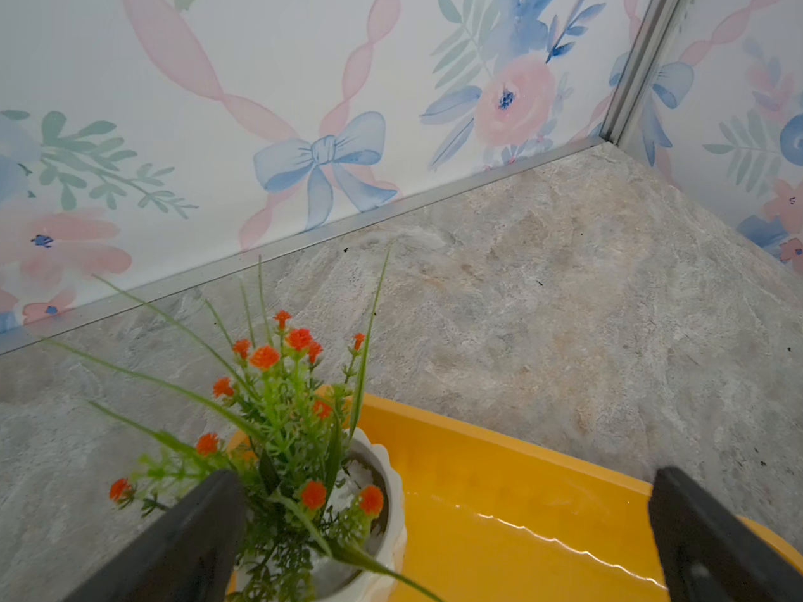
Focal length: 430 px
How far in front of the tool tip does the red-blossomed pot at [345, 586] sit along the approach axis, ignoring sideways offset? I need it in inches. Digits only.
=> 2.0
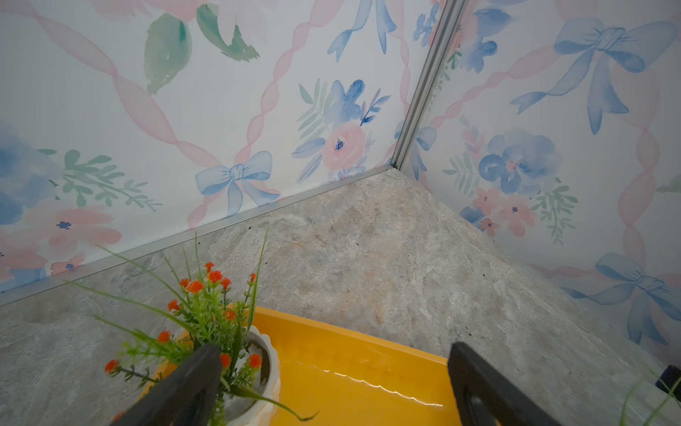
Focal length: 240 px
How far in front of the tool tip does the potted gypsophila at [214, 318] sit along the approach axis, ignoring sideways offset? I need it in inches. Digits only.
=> 2.8
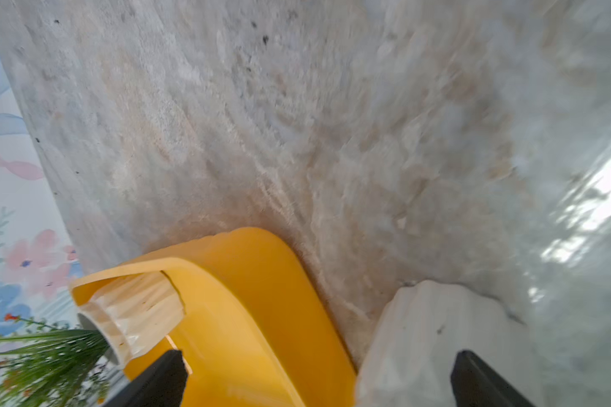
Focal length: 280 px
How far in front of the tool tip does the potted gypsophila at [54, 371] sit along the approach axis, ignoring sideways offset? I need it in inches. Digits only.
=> 4.9
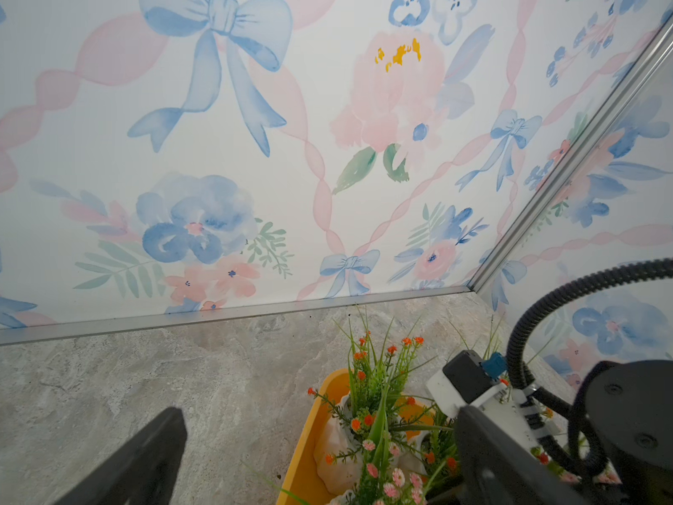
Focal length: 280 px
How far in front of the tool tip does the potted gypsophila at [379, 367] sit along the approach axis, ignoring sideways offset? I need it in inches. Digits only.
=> 6.1
